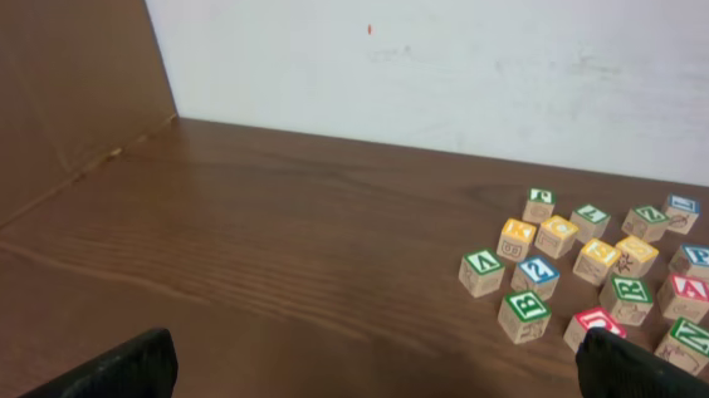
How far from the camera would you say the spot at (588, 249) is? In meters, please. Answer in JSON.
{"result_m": 0.392}
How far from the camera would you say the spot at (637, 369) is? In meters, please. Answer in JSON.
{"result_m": 0.070}
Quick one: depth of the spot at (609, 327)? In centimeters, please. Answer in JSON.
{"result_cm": 31.6}
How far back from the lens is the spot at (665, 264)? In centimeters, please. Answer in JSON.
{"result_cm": 41.1}
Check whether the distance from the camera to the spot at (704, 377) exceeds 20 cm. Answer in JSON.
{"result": true}
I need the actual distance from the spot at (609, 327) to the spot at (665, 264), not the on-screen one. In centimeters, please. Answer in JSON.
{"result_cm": 15.9}
